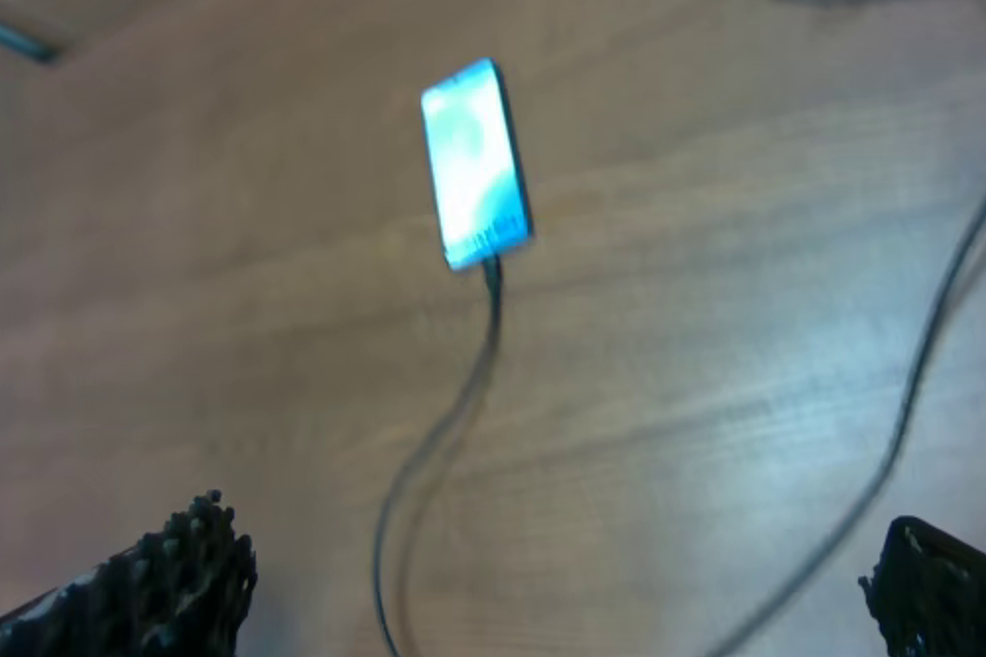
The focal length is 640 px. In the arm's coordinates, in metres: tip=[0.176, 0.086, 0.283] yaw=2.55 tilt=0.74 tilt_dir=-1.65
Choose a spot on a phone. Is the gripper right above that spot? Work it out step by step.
Phone: pixel (475, 168)
Where the gripper would land: (792, 472)
Gap right in the picture ≈ -0.217 m
Gap up in the picture ≈ 0.223 m
Picture right, in the arm's axes = (cos(yaw), sin(yaw)) = (cos(2.55), sin(2.55)) = (-0.830, 0.558)
Picture up, in the arm's axes = (-sin(yaw), cos(yaw)) = (-0.558, -0.830)
Move = gap right × picture right + gap up × picture up = -0.217 × (-0.830, 0.558) + 0.223 × (-0.558, -0.830) = (0.056, -0.306) m
Target = tip + move = (0.176, 0.086) + (0.056, -0.306) = (0.232, -0.220) m
Length of the move = √(0.056² + (-0.306)²) = 0.311 m
Lined up (within 0.02 m)? 0.311 ≥ 0.02, so no
